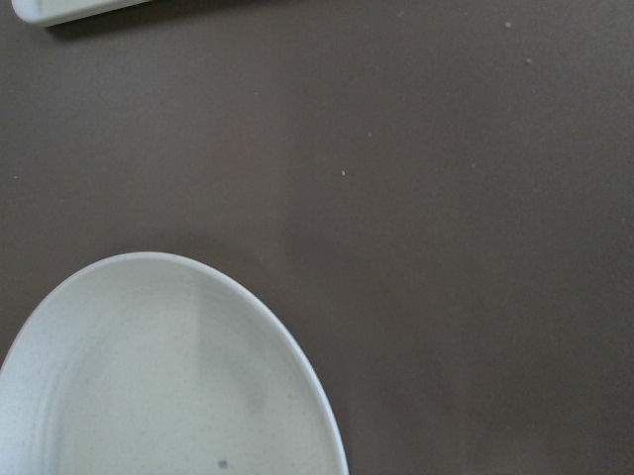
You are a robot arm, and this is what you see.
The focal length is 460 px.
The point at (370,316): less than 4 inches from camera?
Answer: no
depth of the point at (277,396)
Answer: The depth is 198 millimeters.
